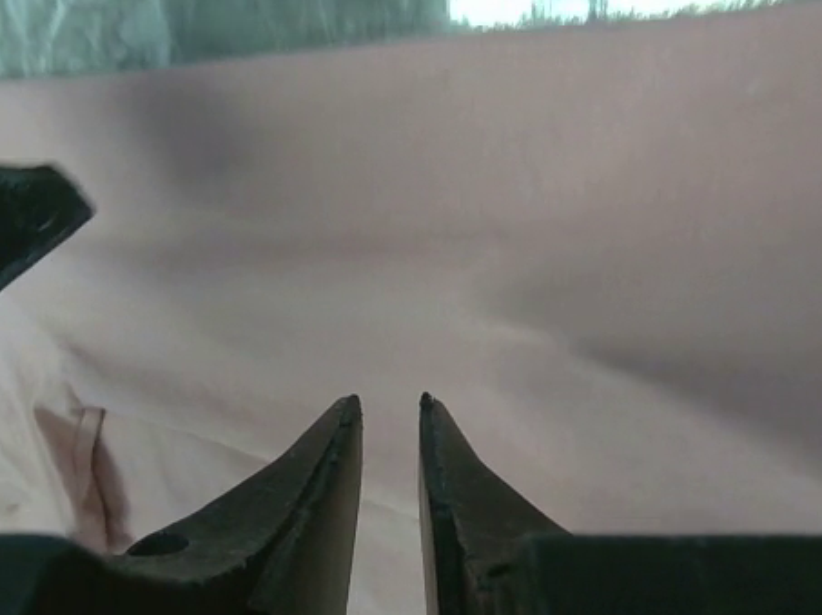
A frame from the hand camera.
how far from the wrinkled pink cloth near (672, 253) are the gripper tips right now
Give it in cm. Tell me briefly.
Estimated at 6.7 centimetres.
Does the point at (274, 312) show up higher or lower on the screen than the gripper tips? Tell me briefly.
The point at (274, 312) is higher in the photo.
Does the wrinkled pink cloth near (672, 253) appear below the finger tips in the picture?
No.
